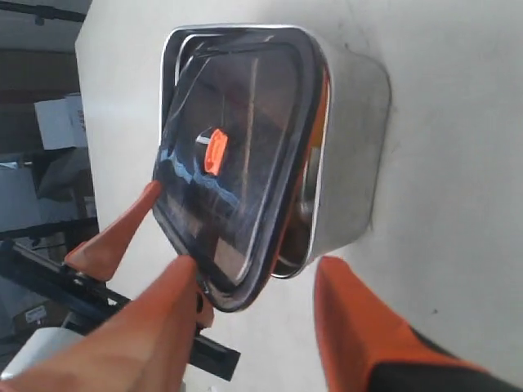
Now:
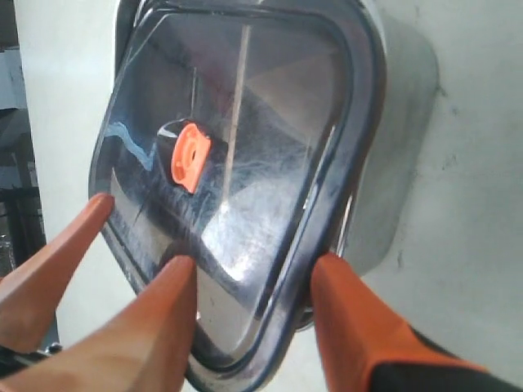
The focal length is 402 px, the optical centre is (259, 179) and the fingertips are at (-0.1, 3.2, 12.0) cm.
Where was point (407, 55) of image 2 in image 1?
[358, 76]
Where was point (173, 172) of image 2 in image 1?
[205, 166]
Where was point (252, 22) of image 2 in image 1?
[258, 55]
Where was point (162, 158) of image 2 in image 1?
[198, 156]
